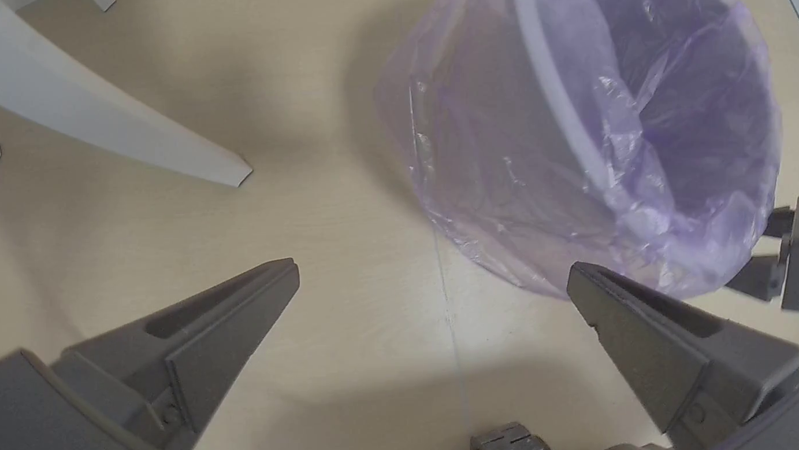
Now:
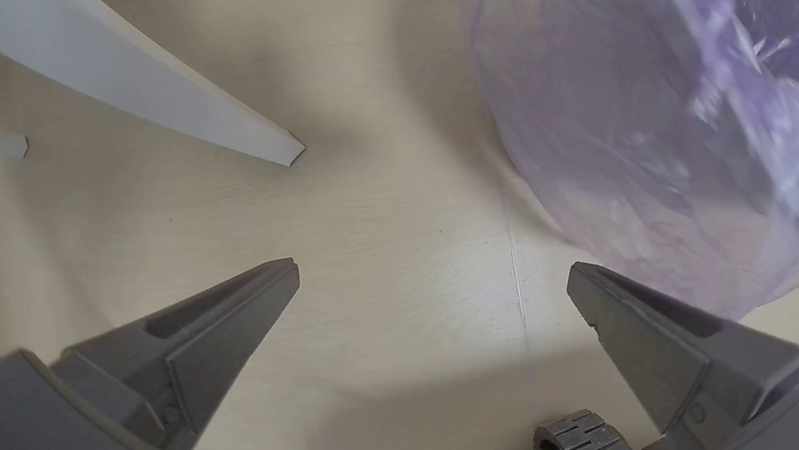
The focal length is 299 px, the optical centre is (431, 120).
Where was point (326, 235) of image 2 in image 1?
[271, 250]
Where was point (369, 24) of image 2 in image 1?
[317, 56]
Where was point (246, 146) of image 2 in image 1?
[197, 169]
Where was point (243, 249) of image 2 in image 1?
[197, 260]
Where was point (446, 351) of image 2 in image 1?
[381, 361]
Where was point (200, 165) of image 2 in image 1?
[160, 181]
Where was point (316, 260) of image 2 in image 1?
hidden
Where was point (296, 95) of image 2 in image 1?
[248, 121]
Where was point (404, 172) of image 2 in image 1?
[343, 195]
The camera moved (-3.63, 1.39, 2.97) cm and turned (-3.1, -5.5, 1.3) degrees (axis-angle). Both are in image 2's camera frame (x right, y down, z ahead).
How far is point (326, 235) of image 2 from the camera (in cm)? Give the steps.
In image 1: (271, 250)
Lens distortion: too large to triangulate
Depth by eye ≈ 26.4 cm
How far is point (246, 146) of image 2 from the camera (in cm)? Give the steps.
In image 1: (197, 169)
Lens distortion: too large to triangulate
Depth by eye ≈ 18.5 cm
